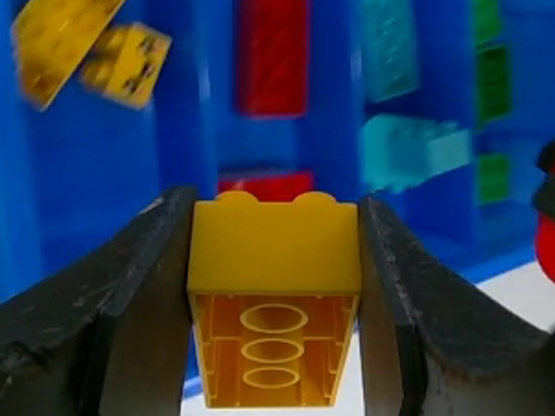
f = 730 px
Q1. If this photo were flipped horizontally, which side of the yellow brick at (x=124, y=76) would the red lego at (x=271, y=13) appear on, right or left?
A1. left

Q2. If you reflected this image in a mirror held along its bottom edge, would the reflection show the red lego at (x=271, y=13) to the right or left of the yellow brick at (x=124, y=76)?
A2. right

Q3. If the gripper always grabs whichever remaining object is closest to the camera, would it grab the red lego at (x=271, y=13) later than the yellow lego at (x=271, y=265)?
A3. yes

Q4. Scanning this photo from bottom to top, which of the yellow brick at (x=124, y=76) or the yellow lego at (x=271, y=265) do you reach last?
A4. the yellow brick

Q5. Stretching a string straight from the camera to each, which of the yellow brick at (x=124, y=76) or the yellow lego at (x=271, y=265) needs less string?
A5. the yellow lego

